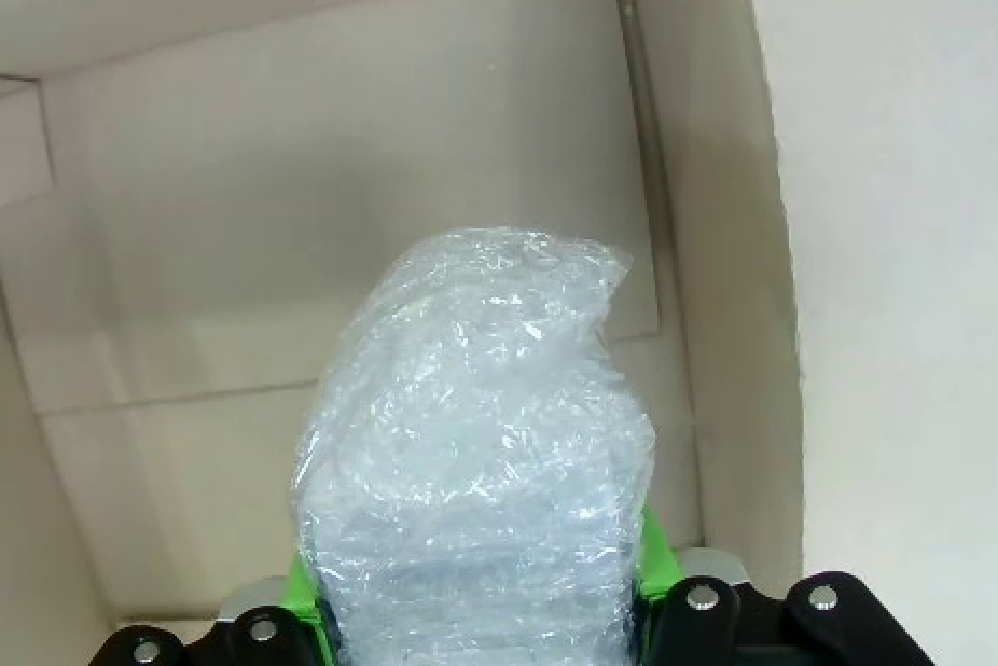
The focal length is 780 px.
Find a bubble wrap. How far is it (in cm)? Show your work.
Location: (470, 486)
Edge pixels: (294, 504), (641, 504)
Size in pixels = 641 - 294 = 347 px
Actual size ≈ 5.1 cm
Distance = focal length · actual size / size in pixels = 780 · 5.1 / 347 = 11.5 cm
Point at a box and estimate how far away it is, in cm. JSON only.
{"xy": [134, 162], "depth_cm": 25.8}
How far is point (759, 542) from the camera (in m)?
0.19
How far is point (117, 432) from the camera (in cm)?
28.2
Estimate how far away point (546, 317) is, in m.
0.12
